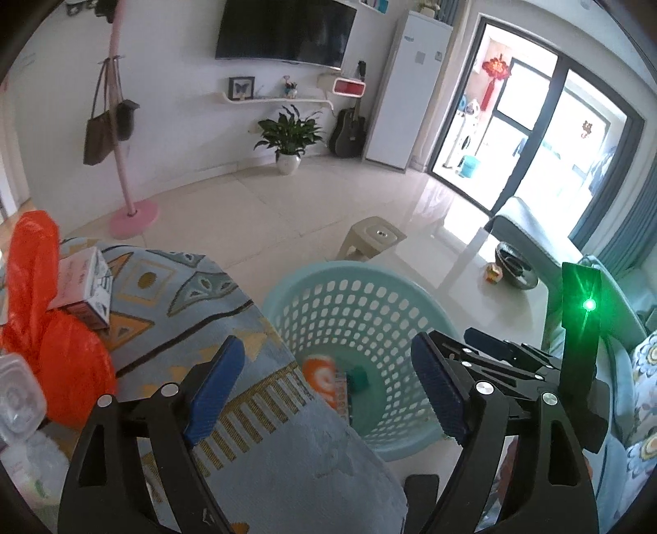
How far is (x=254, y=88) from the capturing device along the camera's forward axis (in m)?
1.344

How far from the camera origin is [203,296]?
6.76 inches

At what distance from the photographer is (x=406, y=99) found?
1847mm

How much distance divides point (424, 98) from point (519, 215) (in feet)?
4.424

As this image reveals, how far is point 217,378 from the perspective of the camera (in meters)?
0.080

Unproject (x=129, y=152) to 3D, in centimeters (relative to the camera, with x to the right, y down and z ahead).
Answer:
(-120.1, -72.5, 103.7)

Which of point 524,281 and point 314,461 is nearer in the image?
point 314,461

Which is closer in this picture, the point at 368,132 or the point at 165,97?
the point at 165,97

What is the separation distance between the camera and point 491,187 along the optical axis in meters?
2.781

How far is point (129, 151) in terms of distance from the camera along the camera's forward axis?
40.82 inches

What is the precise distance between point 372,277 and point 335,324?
11.9 cm

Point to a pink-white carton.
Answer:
[84, 287]

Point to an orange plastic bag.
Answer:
(53, 361)

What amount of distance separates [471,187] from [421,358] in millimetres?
3329

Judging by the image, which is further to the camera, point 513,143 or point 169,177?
point 513,143

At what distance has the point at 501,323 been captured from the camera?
69.0 centimetres

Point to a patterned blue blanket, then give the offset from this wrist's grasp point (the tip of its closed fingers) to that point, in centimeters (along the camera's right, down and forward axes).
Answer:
(173, 295), offset (-11.6, -1.7, 3.2)

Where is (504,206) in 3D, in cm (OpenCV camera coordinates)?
(131.1, -49.1, 150.0)

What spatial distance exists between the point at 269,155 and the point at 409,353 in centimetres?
190.5

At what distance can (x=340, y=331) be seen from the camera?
0.445 m

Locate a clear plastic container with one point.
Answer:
[17, 398]
